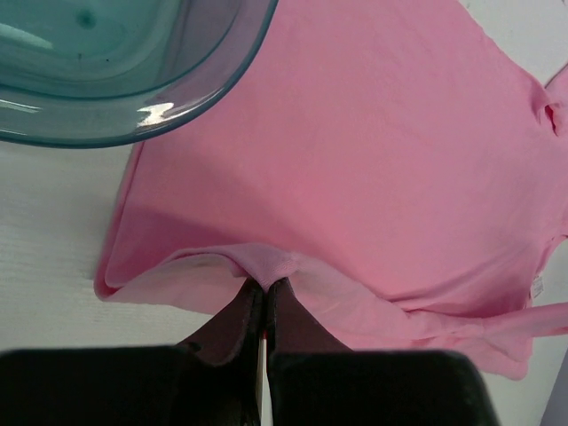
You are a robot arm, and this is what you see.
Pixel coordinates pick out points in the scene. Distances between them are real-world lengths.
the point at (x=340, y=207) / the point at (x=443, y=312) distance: 222 mm
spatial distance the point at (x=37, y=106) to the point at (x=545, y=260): 662 mm
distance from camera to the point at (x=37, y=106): 107 mm
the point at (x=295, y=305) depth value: 101 mm
